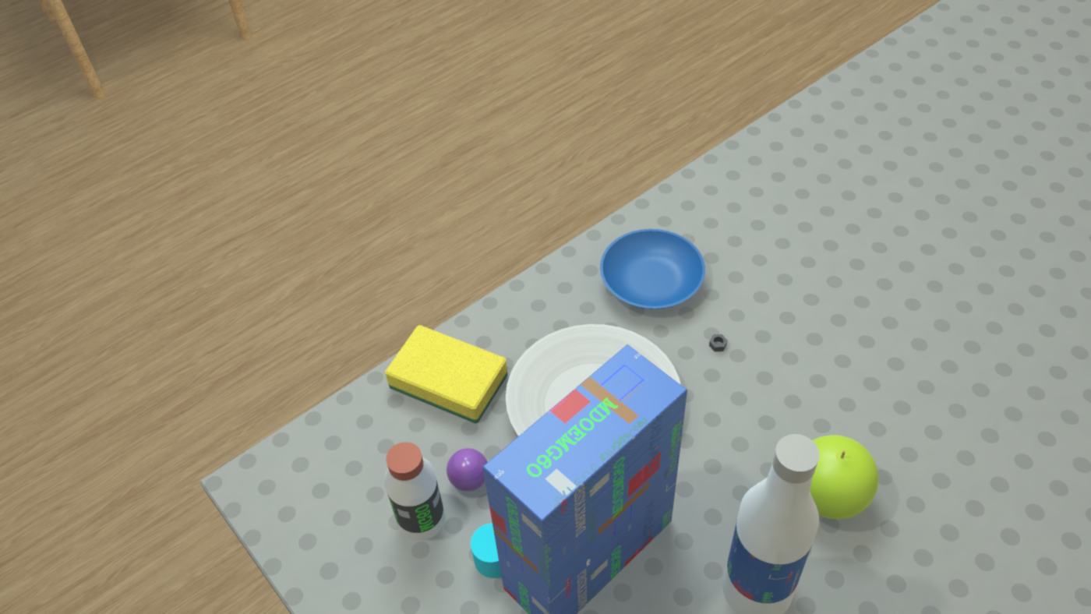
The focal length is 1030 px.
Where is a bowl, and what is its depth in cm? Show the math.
Position in the image: (652, 268)
Edge pixels: (600, 269), (704, 269)
Apparent span = 704 - 600 = 104 px
Actual span ≈ 11.2 cm
Depth = focal length × actual span / apparent span = 1030 × 11.2 / 104 = 110.9 cm
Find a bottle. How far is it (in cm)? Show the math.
Position in the image: (774, 532)
Edge pixels: (738, 516), (815, 535)
Apparent span = √((815 - 738)² + (535 - 516)²) = 79 px
Actual span ≈ 5.8 cm
Depth = focal length × actual span / apparent span = 1030 × 5.8 / 79 = 75.6 cm
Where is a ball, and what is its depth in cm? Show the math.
Position in the image: (466, 469)
Edge pixels: (463, 490), (469, 448)
Apparent span = √((469 - 463)² + (490 - 448)²) = 42 px
Actual span ≈ 3.9 cm
Depth = focal length × actual span / apparent span = 1030 × 3.9 / 42 = 95.6 cm
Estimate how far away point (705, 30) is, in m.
2.542
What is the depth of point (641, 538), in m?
0.906
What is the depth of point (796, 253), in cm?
113.8
